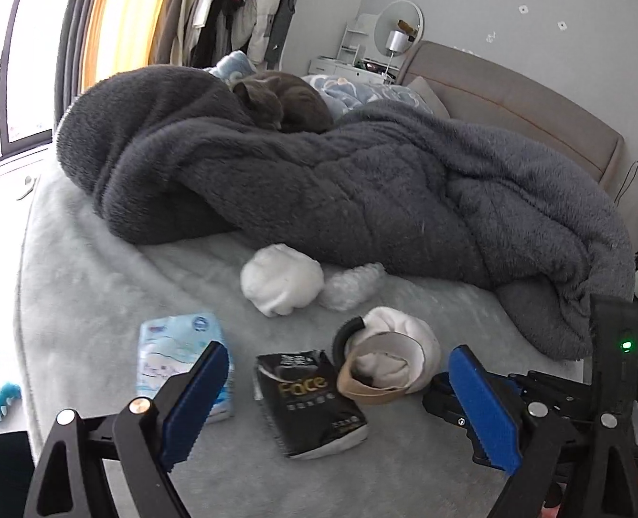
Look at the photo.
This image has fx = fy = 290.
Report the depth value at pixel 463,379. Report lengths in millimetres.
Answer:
About 93 mm.
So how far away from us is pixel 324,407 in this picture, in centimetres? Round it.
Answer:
The depth is 16 cm.
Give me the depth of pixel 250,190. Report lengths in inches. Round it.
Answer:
Approximately 10 in.
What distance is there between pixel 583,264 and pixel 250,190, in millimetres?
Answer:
Somewhere around 347 mm.
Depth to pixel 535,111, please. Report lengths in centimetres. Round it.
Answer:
118 cm from the camera.
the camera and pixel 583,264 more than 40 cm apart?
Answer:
no
